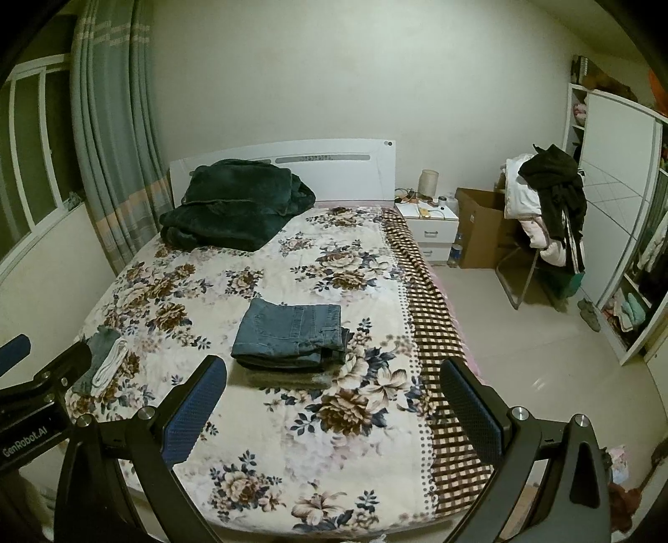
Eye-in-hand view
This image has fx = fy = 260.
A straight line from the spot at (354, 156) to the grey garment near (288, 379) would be 157.0 centimetres long.
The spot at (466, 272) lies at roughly 185.6 centimetres from the camera.
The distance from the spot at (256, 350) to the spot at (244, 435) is 24.9 centimetres.
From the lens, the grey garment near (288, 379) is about 66.9 centimetres away.
